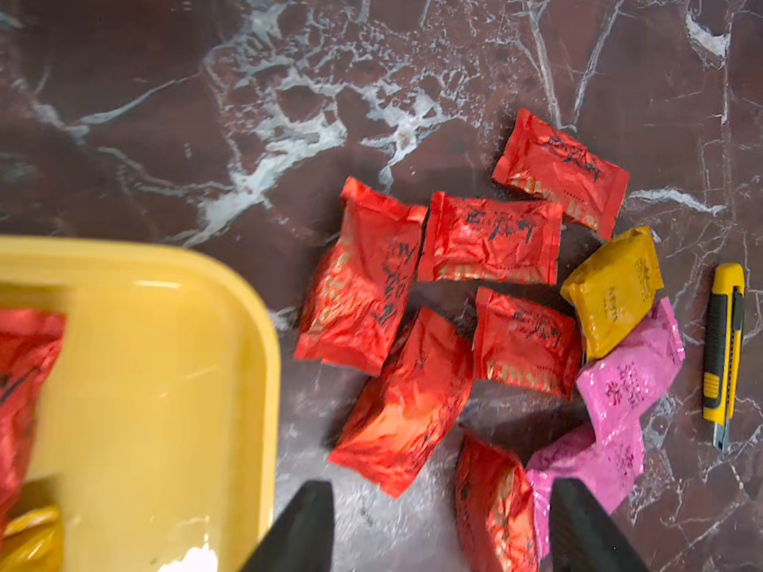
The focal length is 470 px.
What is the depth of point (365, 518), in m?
0.29
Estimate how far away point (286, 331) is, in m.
0.27
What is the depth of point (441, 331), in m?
0.30
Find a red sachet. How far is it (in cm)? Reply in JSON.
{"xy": [365, 273], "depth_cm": 25.9}
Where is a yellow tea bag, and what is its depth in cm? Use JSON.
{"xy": [614, 284], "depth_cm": 33.1}
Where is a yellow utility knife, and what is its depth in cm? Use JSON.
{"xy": [729, 278], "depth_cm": 42.5}
